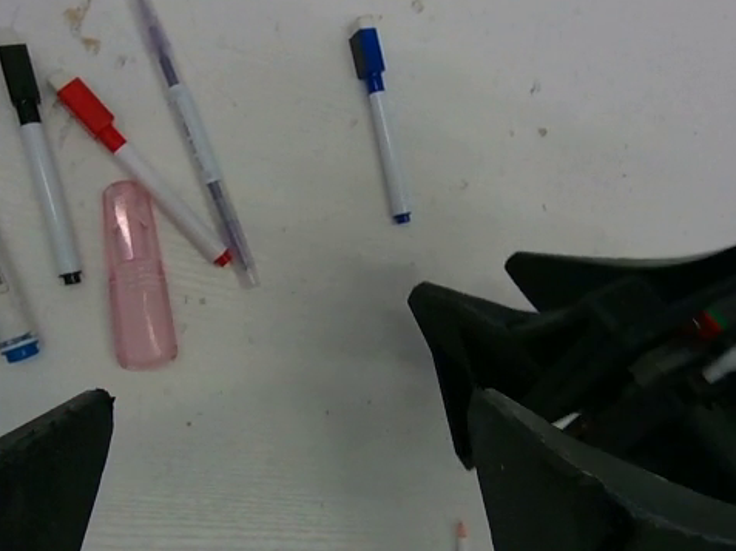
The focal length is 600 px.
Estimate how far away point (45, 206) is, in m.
0.261
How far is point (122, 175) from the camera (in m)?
0.279
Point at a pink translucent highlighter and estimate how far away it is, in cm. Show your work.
Position in the image: (145, 344)
Edges: (117, 182), (149, 367)
Apparent span = √((149 − 117)² + (367 − 182)²) = 188 px
True span ≈ 8.5 cm
Distance = focal length × true span ÷ apparent span = 600 × 8.5 ÷ 188 = 27.1 cm
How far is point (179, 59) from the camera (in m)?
0.290
